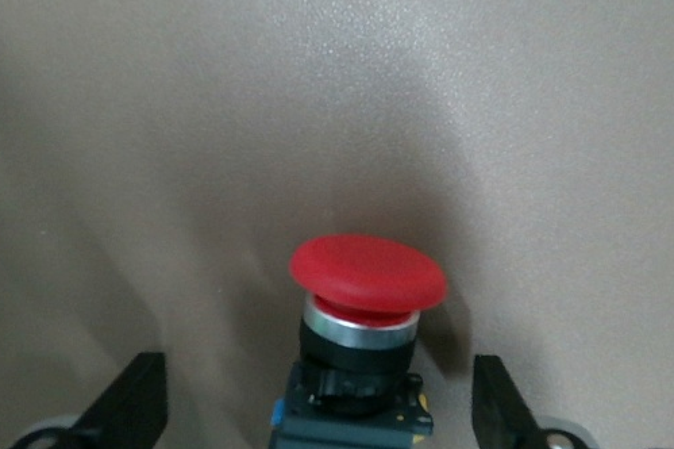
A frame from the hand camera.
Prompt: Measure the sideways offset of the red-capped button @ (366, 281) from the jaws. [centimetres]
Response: right 1.3 cm

